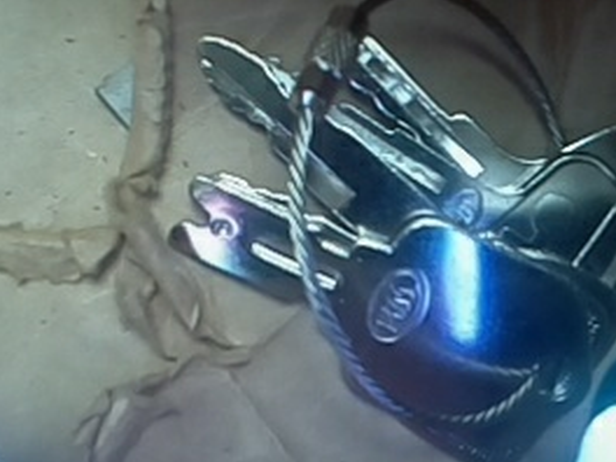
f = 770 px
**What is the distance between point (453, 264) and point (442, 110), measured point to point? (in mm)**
20

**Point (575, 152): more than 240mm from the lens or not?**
no

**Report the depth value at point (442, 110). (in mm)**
98

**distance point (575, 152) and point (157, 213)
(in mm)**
52

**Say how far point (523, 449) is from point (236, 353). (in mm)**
37

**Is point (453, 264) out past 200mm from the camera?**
no

